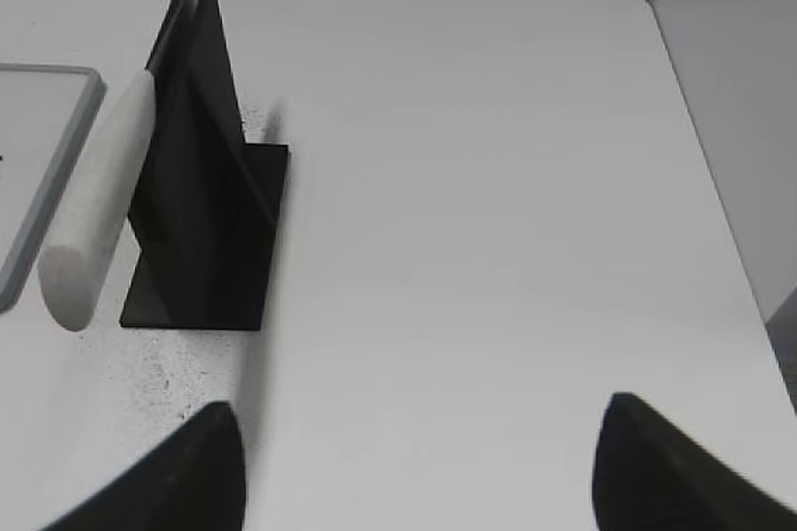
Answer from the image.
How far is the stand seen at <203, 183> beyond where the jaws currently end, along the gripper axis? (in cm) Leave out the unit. 27
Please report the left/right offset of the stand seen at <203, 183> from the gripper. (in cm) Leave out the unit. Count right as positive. -11
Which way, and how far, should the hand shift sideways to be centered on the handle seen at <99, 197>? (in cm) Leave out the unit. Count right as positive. -12
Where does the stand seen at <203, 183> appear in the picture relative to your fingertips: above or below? above
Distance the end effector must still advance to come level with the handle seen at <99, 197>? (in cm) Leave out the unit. 15
